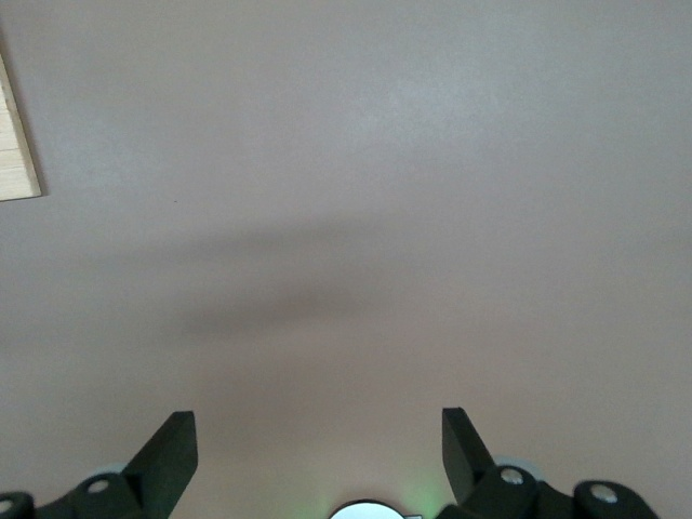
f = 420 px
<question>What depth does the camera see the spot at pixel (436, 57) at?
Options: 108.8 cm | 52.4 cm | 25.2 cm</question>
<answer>52.4 cm</answer>
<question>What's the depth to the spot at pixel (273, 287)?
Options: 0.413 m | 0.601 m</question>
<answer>0.601 m</answer>
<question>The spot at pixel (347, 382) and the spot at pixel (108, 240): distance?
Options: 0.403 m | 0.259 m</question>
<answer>0.403 m</answer>
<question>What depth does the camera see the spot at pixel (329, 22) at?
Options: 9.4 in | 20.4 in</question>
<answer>20.4 in</answer>
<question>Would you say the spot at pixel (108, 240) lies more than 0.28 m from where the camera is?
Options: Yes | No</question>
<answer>Yes</answer>
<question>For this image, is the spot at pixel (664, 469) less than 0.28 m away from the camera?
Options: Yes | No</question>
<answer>No</answer>
